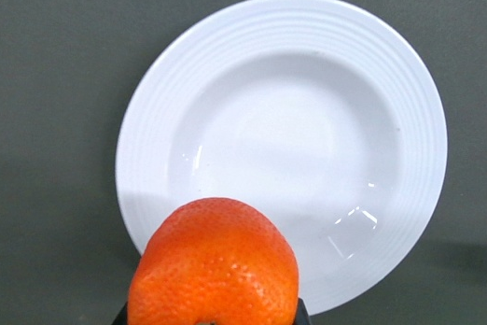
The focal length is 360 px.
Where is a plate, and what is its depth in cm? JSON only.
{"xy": [290, 105], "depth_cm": 24.9}
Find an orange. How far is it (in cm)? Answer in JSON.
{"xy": [214, 290], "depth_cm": 11.3}
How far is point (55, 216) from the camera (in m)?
0.261
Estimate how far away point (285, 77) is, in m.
0.237
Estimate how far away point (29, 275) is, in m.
0.273
